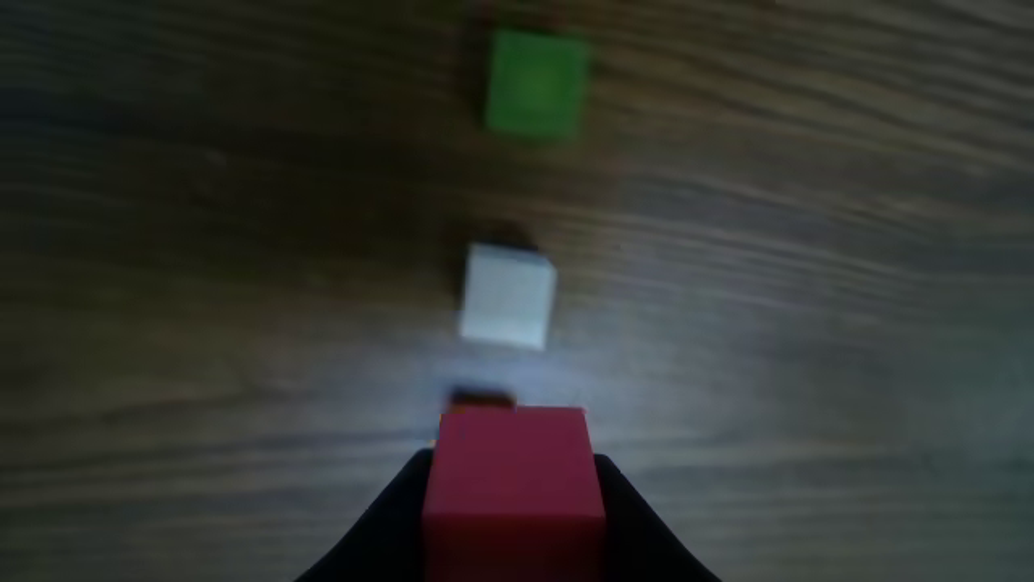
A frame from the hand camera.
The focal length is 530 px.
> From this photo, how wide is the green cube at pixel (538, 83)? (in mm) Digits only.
26
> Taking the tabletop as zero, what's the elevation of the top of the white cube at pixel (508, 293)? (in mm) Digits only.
25
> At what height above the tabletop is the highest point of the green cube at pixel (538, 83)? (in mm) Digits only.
28
